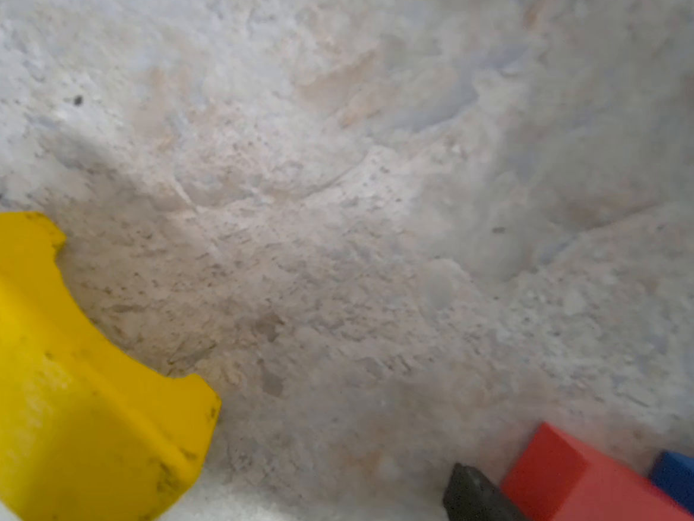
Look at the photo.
| front-most of the yellow block at column 19, row 371, the point at column 446, row 219 | the yellow block at column 19, row 371 |
| camera range to the red cube at column 593, row 502 | 9.1cm |
| camera depth of the point at column 79, row 455 | 5.8cm |
